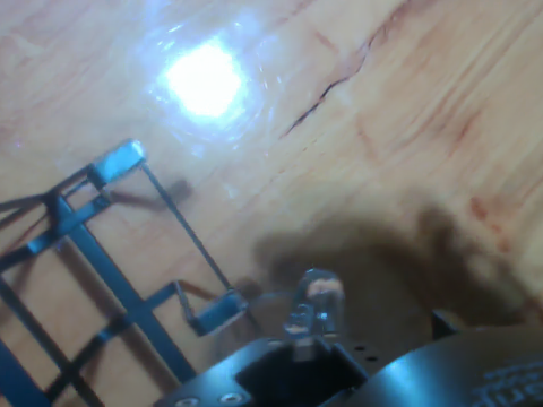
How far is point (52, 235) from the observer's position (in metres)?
0.355

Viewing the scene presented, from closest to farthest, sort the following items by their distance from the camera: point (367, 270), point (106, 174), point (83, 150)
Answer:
point (106, 174) < point (83, 150) < point (367, 270)

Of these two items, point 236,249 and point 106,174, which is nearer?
point 106,174

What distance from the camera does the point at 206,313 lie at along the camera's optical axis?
224 millimetres

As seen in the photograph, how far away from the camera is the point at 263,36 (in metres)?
0.352

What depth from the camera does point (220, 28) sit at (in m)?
0.349

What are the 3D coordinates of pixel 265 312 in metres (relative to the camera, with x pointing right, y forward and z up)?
(-0.004, 0.373, -0.079)

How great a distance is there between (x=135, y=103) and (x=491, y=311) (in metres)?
0.302

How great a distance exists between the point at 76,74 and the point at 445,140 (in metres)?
0.258

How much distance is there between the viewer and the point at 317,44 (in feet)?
1.165

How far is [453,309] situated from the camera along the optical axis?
1.255 feet

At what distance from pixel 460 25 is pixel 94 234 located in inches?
11.65

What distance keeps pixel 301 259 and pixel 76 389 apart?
182mm

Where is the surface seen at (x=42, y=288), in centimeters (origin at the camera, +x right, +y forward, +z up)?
(-15.5, 35.9, -5.8)

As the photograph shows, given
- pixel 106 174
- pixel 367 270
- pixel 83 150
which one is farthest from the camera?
pixel 367 270

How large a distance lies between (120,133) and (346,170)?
0.158 m

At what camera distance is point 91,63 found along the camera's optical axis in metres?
0.345

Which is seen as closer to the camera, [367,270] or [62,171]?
[62,171]

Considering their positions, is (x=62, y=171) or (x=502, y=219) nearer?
(x=62, y=171)

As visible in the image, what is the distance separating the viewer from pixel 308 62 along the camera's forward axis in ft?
1.167

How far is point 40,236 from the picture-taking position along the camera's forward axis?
0.355 metres

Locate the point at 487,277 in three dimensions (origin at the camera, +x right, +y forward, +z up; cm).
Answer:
(16.4, 38.2, -5.6)
